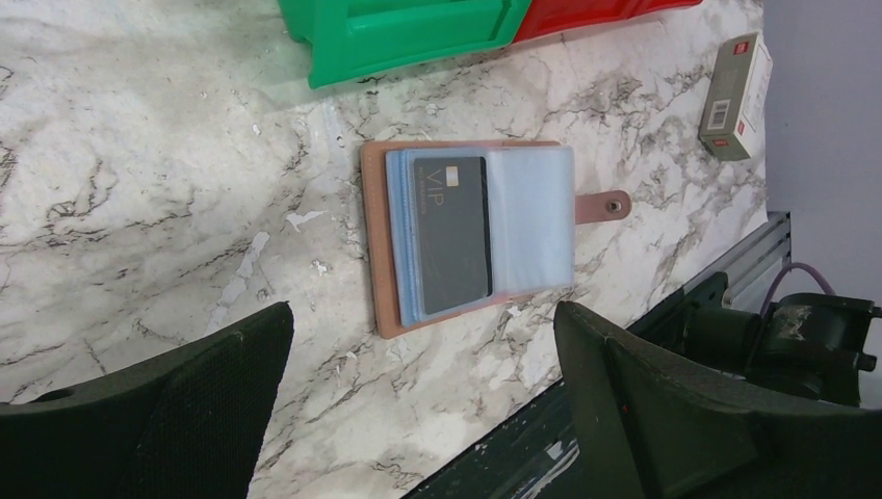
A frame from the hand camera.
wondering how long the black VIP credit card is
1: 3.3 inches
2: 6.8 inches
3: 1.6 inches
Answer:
1
